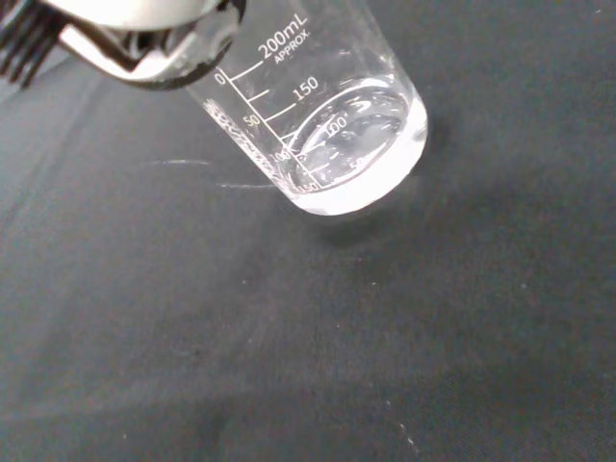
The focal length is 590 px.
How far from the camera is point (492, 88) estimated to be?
218 mm

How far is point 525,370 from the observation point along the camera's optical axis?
0.151 meters

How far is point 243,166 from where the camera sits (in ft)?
0.926

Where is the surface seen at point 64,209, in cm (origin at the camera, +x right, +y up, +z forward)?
(-15.3, 1.4, 37.0)

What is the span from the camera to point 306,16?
0.579ft

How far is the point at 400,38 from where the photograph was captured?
0.885 ft

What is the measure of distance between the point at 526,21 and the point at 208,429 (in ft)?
0.628

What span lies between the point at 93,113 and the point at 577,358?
0.389 metres

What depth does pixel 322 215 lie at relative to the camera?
8.98 inches

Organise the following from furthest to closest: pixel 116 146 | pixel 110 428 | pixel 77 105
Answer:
1. pixel 77 105
2. pixel 116 146
3. pixel 110 428

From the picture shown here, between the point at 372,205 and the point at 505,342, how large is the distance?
7.7cm

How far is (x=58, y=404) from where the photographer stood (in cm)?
25.5

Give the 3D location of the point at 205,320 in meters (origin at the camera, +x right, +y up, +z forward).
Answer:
(-0.042, -0.035, 0.233)

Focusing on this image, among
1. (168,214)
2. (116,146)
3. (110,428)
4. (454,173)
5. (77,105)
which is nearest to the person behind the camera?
(454,173)

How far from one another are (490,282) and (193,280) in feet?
0.429

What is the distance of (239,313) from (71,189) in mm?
210

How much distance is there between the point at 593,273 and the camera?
15.6 centimetres

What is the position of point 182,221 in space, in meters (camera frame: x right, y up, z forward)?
(-0.062, 0.005, 0.285)

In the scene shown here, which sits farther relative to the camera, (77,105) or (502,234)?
(77,105)

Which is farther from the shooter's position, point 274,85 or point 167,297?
point 167,297

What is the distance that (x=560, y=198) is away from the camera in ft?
0.573

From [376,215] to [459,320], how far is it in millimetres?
57
